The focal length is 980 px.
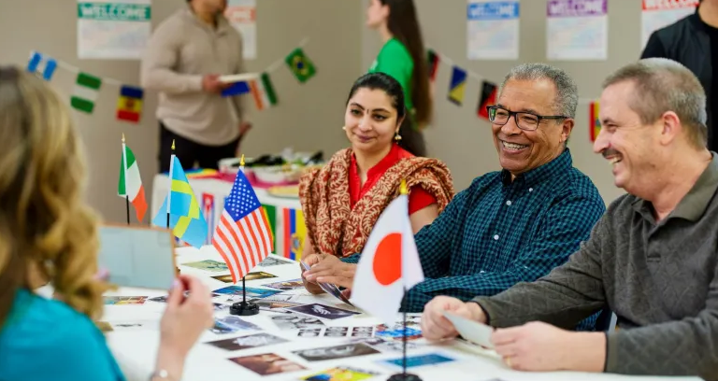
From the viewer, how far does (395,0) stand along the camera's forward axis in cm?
519

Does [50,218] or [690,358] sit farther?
[690,358]

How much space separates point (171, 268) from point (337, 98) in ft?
18.5

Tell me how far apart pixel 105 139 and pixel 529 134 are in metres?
4.32

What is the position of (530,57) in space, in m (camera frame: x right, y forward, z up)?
(1.03, 5.85, 0.80)

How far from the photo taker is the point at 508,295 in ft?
6.98

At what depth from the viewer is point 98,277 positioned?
1.63m

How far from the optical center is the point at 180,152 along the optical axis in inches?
227

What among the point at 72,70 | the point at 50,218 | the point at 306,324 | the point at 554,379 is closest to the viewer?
the point at 50,218

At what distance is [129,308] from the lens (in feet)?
7.88

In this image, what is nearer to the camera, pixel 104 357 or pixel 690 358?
pixel 104 357

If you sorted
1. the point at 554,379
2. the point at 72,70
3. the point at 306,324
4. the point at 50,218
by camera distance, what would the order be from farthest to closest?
the point at 72,70 → the point at 306,324 → the point at 554,379 → the point at 50,218

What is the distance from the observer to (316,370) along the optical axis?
1.84m

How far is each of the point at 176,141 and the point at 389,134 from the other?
2753 millimetres

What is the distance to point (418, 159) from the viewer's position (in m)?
3.12

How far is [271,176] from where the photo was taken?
465cm

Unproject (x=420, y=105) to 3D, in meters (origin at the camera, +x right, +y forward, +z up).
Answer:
(0.32, 5.13, 0.45)

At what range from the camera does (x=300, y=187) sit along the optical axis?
3.43 m

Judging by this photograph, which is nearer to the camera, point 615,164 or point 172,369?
point 172,369

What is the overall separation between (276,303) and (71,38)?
4.24m

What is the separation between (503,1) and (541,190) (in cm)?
366

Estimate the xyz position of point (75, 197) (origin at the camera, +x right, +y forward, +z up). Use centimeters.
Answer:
(-39, 136, -1)

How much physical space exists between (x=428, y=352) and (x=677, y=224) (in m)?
0.56
